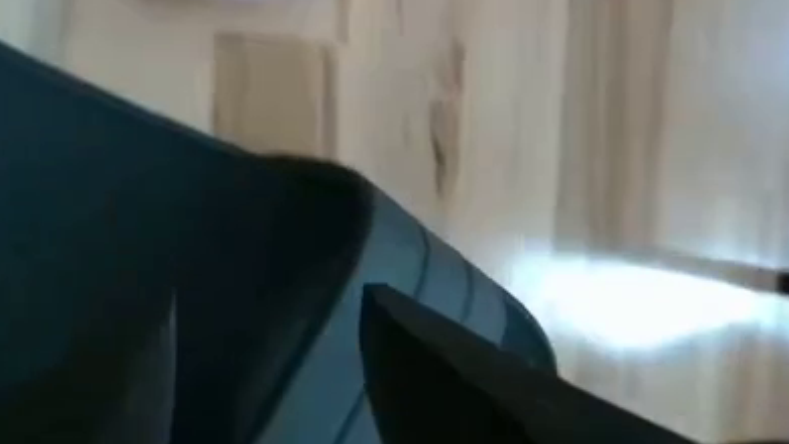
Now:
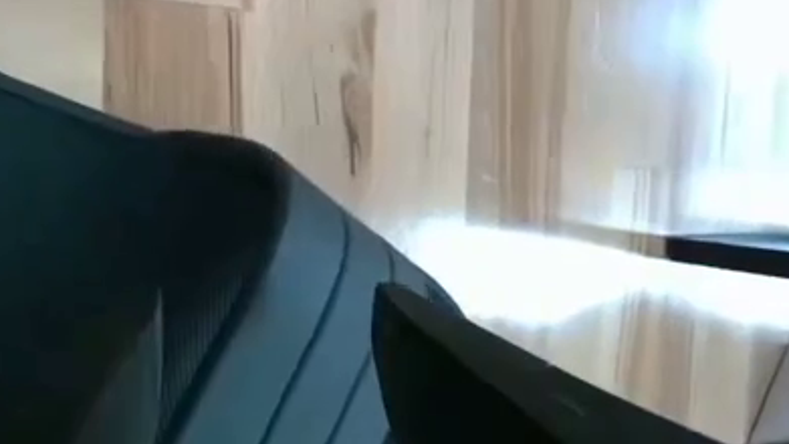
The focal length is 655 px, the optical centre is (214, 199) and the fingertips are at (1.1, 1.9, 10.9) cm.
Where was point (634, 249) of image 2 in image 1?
[740, 281]
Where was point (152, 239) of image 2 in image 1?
[251, 249]
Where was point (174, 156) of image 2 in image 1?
[272, 176]
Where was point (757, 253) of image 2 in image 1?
out of view
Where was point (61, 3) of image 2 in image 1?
[178, 39]
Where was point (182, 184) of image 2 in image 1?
[278, 203]
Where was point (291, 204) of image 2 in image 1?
[373, 223]
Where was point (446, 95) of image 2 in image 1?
[536, 122]
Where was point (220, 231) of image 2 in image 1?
[314, 244]
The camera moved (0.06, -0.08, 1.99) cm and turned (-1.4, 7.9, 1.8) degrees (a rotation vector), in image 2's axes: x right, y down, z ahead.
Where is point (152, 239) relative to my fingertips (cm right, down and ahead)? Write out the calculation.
Same point in image 1: (251, 249)
Lens distortion: small, but the parallax is too slight for a reliable depth
Depth ≈ 15.5 cm
Right of the camera = (x − centre x) × depth / focal length = (152 − 214) × 15.5 / 655 = -1.5 cm
Down from the camera = (y − centre y) × depth / focal length = (239 − 199) × 15.5 / 655 = 0.9 cm
Offset = (right, down, depth) − fingertips = (-1.5, 0.9, 15.5) − (1.1, 1.9, 10.9) = (-2.6, -1.0, 4.6) cm
Is that point where the fingertips would close? no
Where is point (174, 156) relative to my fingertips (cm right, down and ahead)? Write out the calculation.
Same point in image 1: (272, 176)
Lens distortion: small
With the camera's turn undone = (272, 176) rotated by (1.4, -7.9, -1.8) degrees = (181, 160)
Parallax in x = 181 − 174 = 7 px, too small to triangulate
Depth ≈ 15.8 cm
Right of the camera = (x − centre x) × depth / focal length = (174 − 214) × 15.8 / 655 = -1.0 cm
Down from the camera = (y − centre y) × depth / focal length = (156 − 199) × 15.8 / 655 = -1.0 cm
Offset = (right, down, depth) − fingertips = (-1.0, -1.0, 15.8) − (1.1, 1.9, 10.9) = (-2.1, -2.9, 4.9) cm
Is that point where the fingertips would close? no
